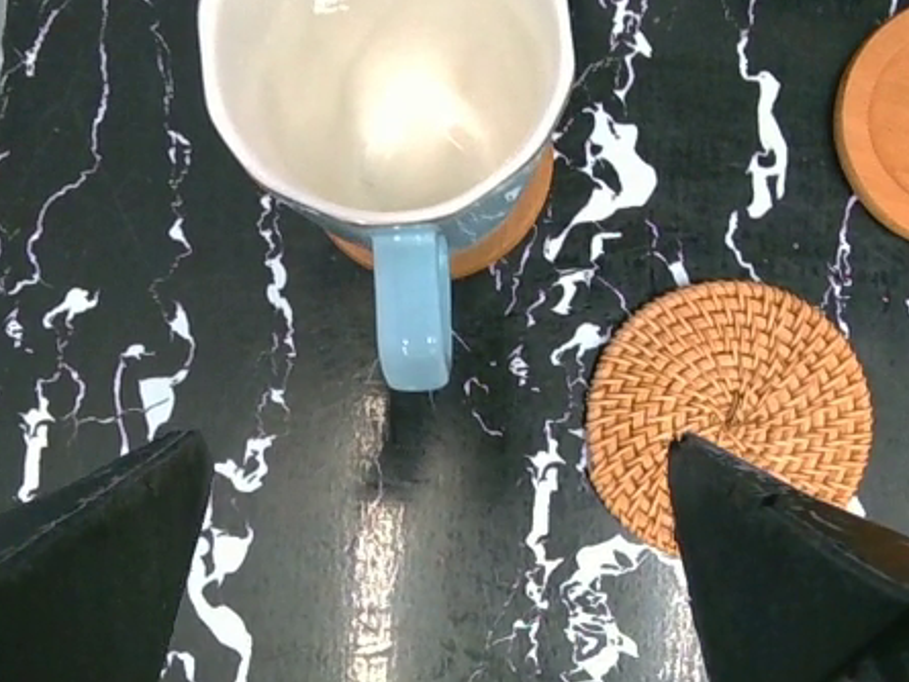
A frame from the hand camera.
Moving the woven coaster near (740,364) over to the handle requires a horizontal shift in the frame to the left.
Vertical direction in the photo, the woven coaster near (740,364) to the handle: up.
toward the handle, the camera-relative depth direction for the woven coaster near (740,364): closer
